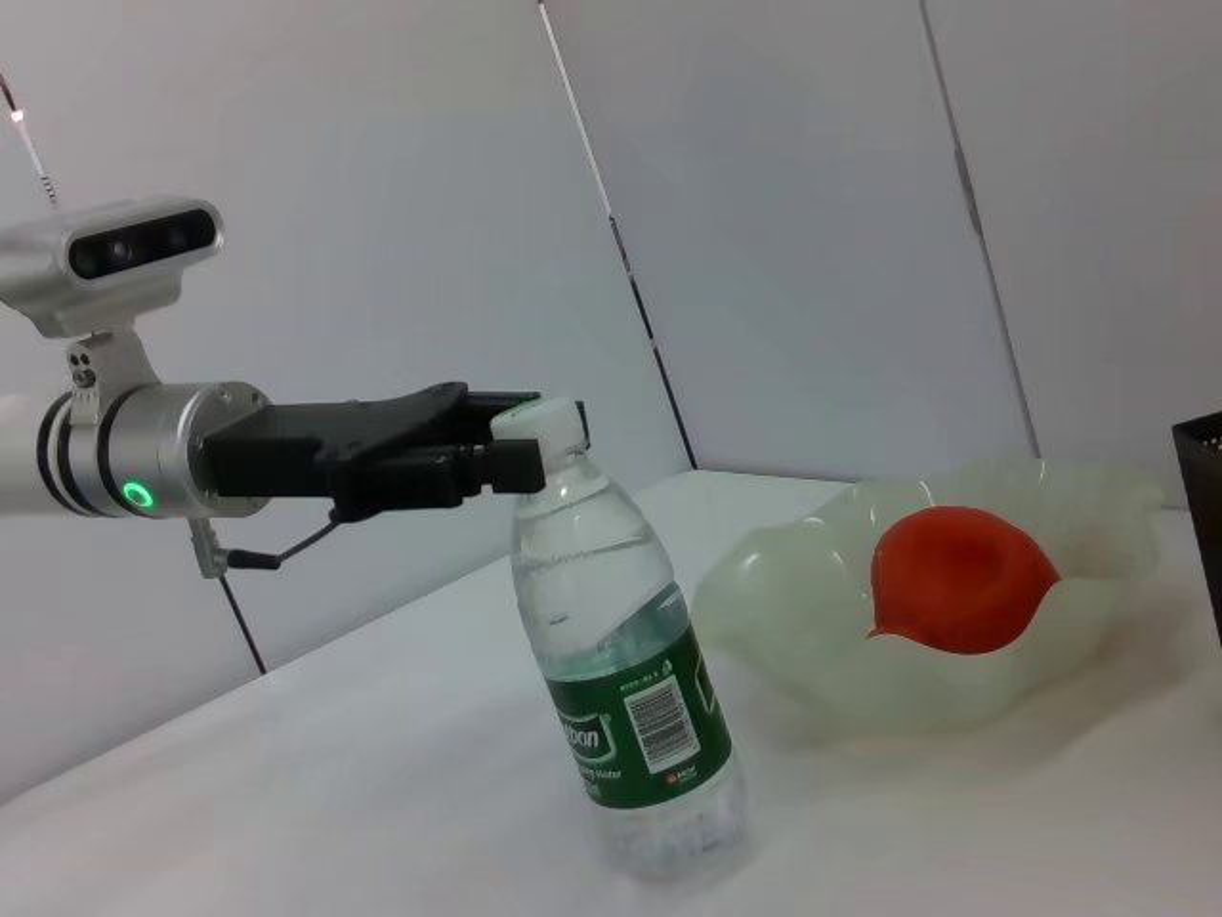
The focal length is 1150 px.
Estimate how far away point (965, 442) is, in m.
0.726
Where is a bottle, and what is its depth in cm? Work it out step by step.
Location: (600, 600)
Endpoints: (528, 405), (696, 866)
Span in the image = sqrt((696 - 528)**2 + (866 - 405)**2) = 491 px
Actual span ~ 18.0 cm
Depth = focal length * actual span / span in the image = 1150 * 18.0 / 491 = 42.2 cm
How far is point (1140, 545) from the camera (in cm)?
47.4
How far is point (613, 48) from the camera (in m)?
0.879
